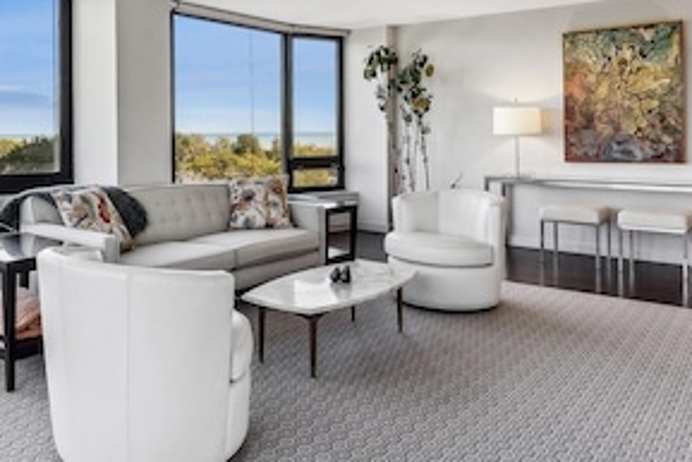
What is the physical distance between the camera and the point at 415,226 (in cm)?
528

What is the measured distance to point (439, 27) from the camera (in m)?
7.73

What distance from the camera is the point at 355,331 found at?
14.4 ft

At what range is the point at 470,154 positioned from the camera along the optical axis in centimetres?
775

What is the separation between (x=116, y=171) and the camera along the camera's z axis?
4.81 metres

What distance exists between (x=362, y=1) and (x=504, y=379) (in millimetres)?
3956

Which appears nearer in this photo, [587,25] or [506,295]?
[506,295]

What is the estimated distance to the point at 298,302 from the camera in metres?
3.60

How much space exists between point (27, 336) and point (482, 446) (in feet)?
6.98

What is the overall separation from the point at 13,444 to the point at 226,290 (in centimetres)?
119

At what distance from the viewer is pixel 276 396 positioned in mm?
3340

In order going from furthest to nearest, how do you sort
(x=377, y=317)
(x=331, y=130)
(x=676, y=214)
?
(x=331, y=130)
(x=676, y=214)
(x=377, y=317)

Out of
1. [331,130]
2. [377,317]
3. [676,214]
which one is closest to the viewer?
[377,317]

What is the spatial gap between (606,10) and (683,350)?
3.72 m

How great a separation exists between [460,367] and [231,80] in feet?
13.6

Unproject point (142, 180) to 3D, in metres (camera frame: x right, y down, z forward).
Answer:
(-1.55, -0.38, 5.04)

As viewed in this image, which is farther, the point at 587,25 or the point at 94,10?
the point at 587,25

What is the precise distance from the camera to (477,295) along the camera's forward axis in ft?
15.8

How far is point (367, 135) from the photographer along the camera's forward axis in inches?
322

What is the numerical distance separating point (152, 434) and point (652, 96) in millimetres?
5753

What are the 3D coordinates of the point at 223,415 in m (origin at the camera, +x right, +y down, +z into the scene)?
(-0.46, 0.65, 2.57)

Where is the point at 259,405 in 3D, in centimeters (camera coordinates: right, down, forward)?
(-41, 77, 322)

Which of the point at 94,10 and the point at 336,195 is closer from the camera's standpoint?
the point at 94,10
